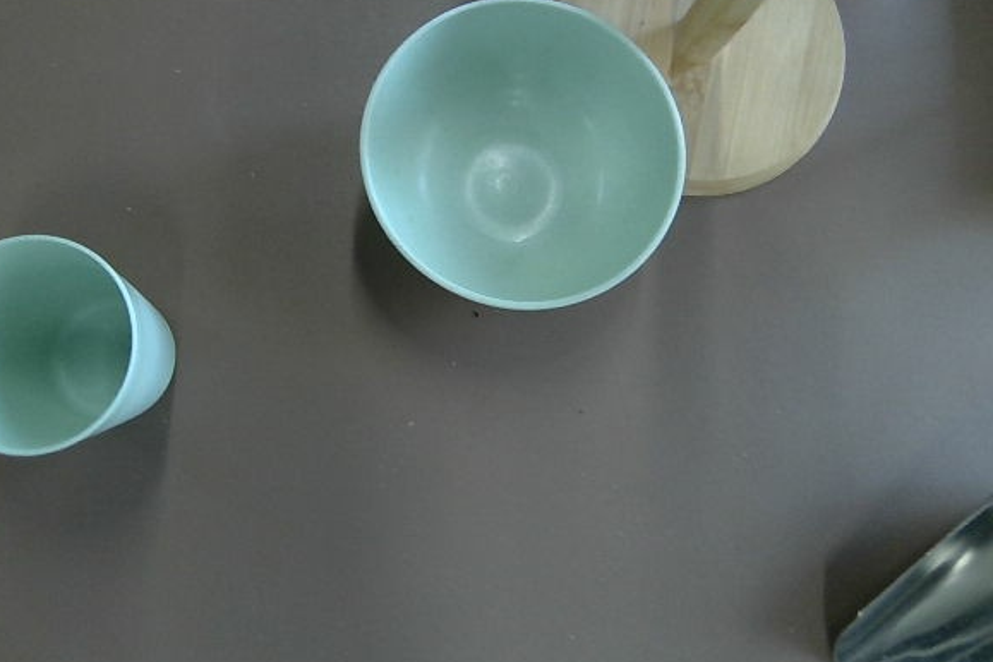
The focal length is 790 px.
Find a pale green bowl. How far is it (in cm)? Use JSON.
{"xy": [522, 138], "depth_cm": 38.0}
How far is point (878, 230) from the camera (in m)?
0.388
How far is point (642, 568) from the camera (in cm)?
35.6
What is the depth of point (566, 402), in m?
0.367
